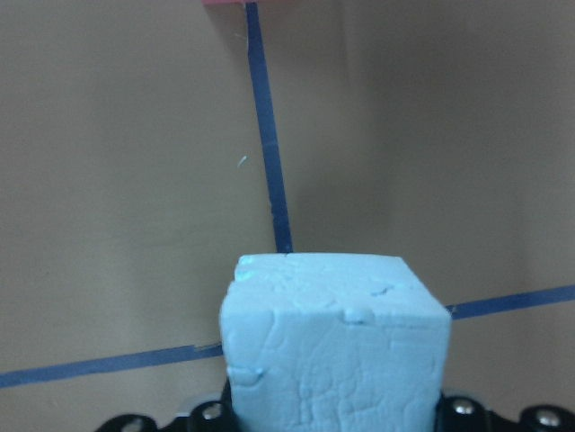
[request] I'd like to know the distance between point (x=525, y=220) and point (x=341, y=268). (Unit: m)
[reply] I get 0.164 m.
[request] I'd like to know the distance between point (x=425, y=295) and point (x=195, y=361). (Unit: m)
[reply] I get 0.179 m.
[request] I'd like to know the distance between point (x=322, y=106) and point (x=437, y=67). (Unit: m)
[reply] I get 0.071 m.
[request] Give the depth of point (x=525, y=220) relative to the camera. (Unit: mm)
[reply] That's 258 mm.
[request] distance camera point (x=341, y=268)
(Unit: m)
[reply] Approximately 0.155 m.
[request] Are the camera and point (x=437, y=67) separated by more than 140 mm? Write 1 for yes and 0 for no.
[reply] 1
